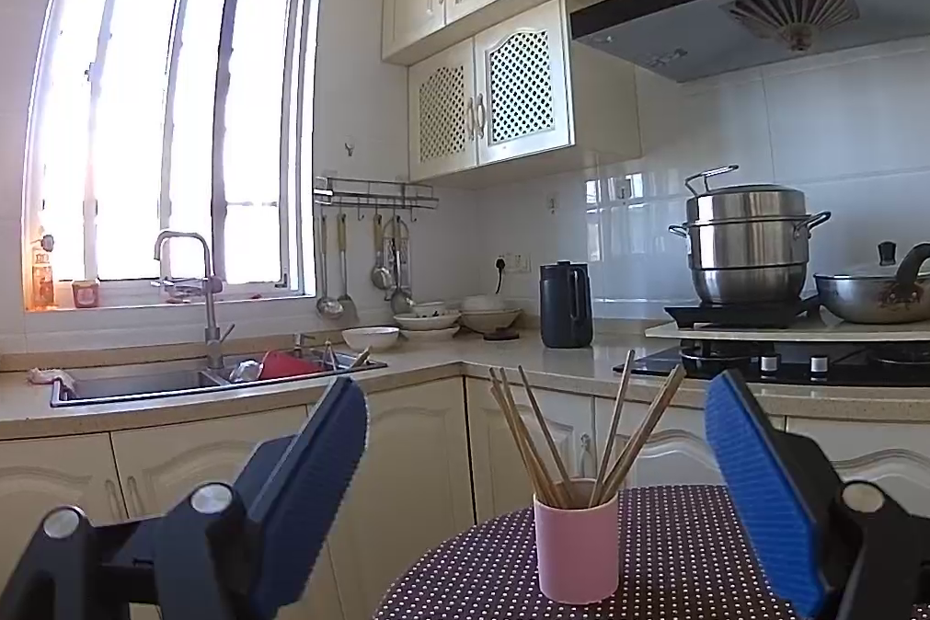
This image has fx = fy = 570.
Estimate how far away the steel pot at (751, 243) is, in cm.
120.5
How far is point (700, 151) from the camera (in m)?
1.606
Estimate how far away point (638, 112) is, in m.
1.741
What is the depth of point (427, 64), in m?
1.972
